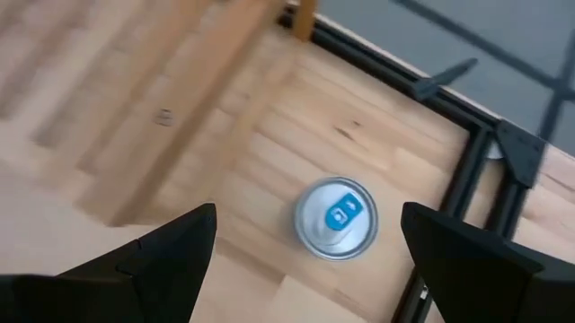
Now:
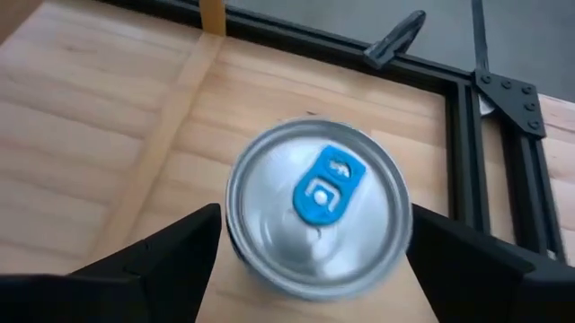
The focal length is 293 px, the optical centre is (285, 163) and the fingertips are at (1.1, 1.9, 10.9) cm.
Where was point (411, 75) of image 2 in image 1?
[446, 111]
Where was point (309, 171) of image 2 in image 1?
[336, 204]
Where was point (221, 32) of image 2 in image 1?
[304, 38]
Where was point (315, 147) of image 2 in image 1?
[343, 191]
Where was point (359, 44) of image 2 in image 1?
[411, 74]
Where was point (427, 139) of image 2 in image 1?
[439, 164]
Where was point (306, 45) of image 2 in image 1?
[368, 66]
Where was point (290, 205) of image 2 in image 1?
[323, 217]
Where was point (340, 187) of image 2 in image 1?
[348, 214]
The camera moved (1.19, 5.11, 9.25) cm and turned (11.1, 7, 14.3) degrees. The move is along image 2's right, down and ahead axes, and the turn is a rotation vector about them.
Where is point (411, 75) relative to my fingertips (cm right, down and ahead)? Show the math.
Same point in image 1: (446, 111)
Lens distortion: small
With the camera's turn undone = (446, 111) rotated by (-11.1, -7, -14.3) degrees = (390, 138)
Disparity in y = 138 - 75 = 63 px
Pixels from centre = 138 - 163 = -25 px
Depth = (focal length × move down - pixels from centre × move ahead) / disparity = (293 × 5.11 - (-25) × 9.25) / 63 = (1497.23 - (-231.25)) / 63 = 1728.48 / 63 = 27.4 cm
Right of the camera ≈ 12.0 cm
Down from the camera ≈ -8.3 cm
Offset = (right, down, depth) - fingertips = (12.0, -8.3, 27.4) - (1.1, 1.9, 10.9) = (10.9, -10.2, 16.5) cm
Is that point where the fingertips would close? no
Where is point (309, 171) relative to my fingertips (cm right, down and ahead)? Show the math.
Same point in image 1: (336, 204)
Lens distortion: small
With the camera's turn undone = (336, 204) rotated by (-11.1, -7, -14.3) degrees = (317, 252)
Disparity in y = 252 - 171 = 81 px
Pixels from centre = 252 - 163 = 89 px
Depth = (focal length × move down - pixels from centre × move ahead) / disparity = (293 × 5.11 - 89 × 9.25) / 81 = (1497.23 - 823.25) / 81 = 673.98 / 81 = 8.3 cm
Right of the camera = (x - centre x) × depth / focal length = (309 - 285) × 8.3 / 293 = 0.7 cm
Down from the camera = (y - centre y) × depth / focal length = (171 - 163) × 8.3 / 293 = 0.2 cm
Offset = (right, down, depth) - fingertips = (0.7, 0.2, 8.3) - (1.1, 1.9, 10.9) = (-0.4, -1.7, -2.6) cm
Is that point where the fingertips would close? no
